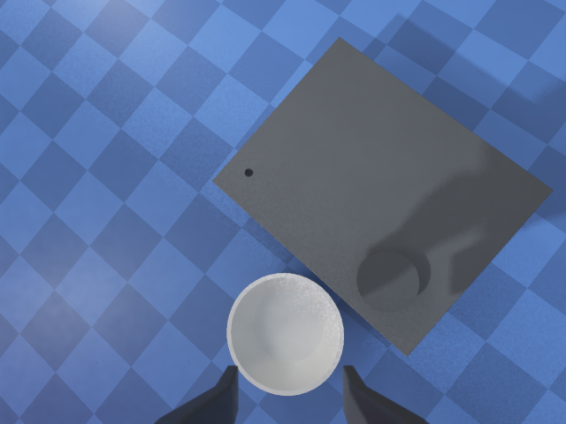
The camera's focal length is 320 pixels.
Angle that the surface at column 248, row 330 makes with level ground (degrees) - 45°
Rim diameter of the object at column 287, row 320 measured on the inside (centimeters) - 8 centimeters
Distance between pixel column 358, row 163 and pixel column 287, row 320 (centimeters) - 14 centimeters
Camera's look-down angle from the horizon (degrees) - 80°
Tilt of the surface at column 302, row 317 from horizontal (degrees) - 0°
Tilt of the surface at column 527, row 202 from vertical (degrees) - 90°
